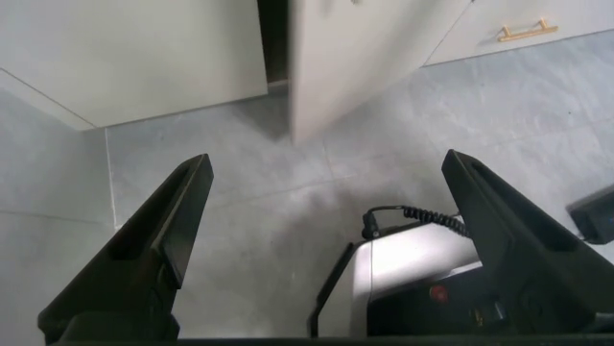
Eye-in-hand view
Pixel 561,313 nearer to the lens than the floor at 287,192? Yes.
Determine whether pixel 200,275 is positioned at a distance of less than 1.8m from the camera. Yes.
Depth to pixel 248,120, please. Approx. 76.4cm.
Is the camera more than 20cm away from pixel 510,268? No.
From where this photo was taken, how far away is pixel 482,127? Approx. 83.2cm.
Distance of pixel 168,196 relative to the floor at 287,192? Approx. 65.4cm.
